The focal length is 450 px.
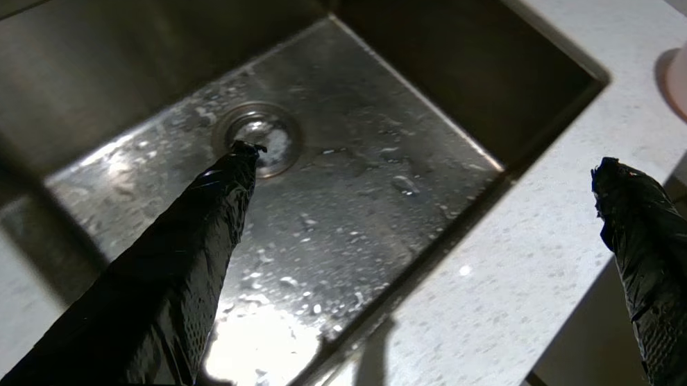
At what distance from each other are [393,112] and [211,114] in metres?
0.235

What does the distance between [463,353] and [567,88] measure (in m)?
0.319

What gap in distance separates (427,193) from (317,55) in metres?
0.253

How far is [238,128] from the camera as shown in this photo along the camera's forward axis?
585 millimetres

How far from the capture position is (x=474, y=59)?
54.0 centimetres

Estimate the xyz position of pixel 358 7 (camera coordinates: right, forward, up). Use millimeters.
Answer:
(22, 612, 248)

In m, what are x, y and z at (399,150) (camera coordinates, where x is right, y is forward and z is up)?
(0.074, 0.587, 0.055)

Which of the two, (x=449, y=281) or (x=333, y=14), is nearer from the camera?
(x=449, y=281)

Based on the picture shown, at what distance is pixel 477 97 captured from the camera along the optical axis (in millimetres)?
568

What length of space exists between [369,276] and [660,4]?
46.0 centimetres

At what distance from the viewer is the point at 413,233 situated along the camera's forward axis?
53.8 centimetres

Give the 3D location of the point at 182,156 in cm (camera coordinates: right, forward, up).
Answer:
(-19.2, 56.4, 4.3)

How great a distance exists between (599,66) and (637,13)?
0.103 m

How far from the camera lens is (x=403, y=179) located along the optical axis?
1.867ft

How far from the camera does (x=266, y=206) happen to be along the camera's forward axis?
0.546 m

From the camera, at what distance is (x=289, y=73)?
2.047ft

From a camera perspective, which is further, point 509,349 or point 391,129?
point 391,129

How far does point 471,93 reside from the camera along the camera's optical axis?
574mm

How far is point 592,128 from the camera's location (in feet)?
1.421

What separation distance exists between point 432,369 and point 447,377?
0.012m

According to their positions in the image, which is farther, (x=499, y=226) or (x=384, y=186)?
(x=384, y=186)
